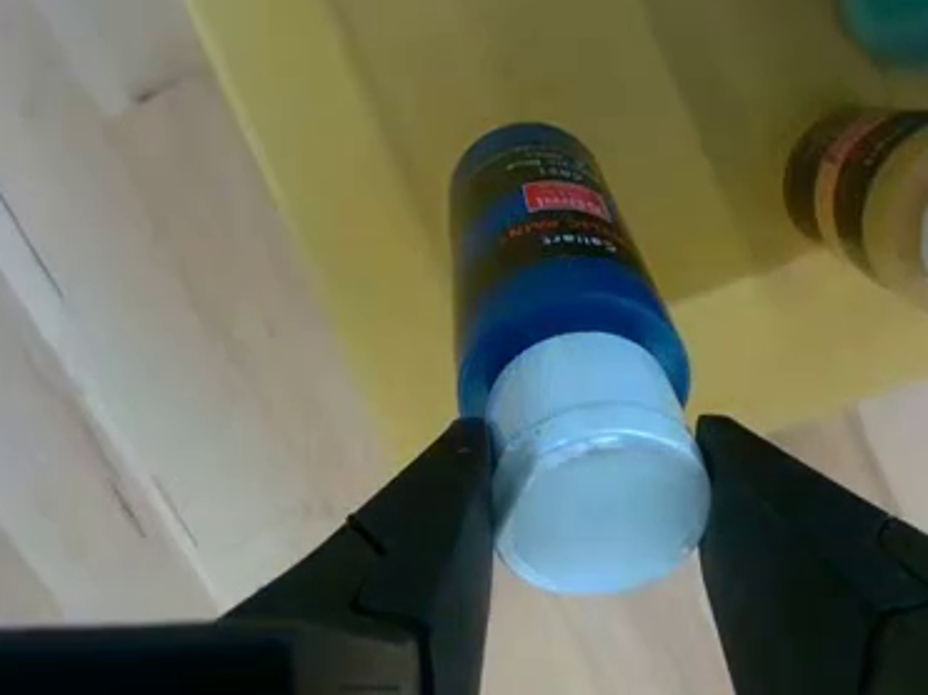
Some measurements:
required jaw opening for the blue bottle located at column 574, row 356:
3.2 centimetres
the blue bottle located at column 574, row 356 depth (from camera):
10.7 centimetres
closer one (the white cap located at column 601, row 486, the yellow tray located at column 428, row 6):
the white cap
